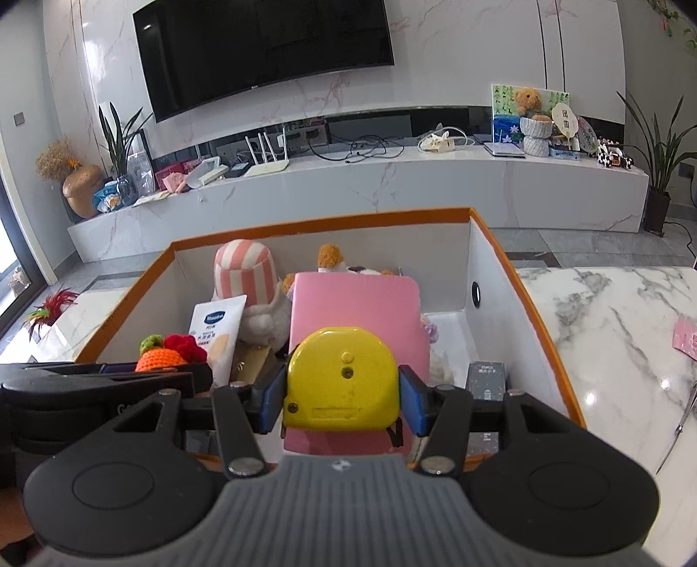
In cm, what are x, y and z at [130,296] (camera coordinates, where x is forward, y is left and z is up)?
(23.9, 18.0, 0.1)

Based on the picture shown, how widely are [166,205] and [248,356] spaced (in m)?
1.52

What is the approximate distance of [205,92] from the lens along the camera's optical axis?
1215 mm

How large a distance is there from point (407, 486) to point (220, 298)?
0.775ft

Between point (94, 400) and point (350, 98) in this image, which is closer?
point (94, 400)

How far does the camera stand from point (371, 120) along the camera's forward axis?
134.4 cm

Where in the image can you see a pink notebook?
(355, 300)

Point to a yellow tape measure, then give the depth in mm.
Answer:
(342,379), 118 mm

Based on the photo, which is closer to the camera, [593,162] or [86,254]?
[593,162]

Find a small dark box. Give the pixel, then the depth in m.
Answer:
(487, 374), 0.188 m

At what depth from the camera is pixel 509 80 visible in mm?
1047

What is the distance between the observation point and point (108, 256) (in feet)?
5.73

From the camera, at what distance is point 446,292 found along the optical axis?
29.8 centimetres

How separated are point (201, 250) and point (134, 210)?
1615mm

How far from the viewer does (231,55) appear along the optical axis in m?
1.09

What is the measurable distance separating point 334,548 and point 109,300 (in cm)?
59.6

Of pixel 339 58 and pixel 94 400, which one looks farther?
pixel 339 58

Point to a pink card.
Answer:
(685, 338)

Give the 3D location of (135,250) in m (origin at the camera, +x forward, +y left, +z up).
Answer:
(1.657, 1.224, 0.277)

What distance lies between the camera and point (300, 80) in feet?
3.99

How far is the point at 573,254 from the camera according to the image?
1.03 meters
